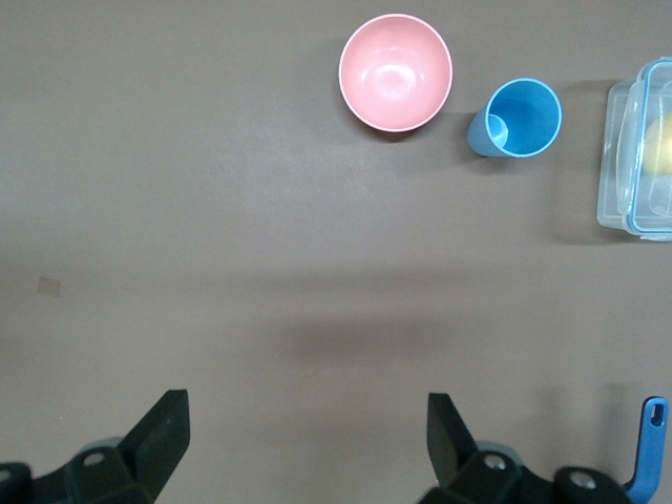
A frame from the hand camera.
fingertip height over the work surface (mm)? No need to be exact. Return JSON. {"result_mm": 396}
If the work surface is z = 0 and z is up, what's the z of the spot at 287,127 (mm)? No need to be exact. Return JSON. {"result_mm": 0}
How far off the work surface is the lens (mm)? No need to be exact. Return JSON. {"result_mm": 552}
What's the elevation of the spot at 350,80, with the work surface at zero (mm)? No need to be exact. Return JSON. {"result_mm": 24}
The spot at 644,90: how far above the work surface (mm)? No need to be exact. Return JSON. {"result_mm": 78}
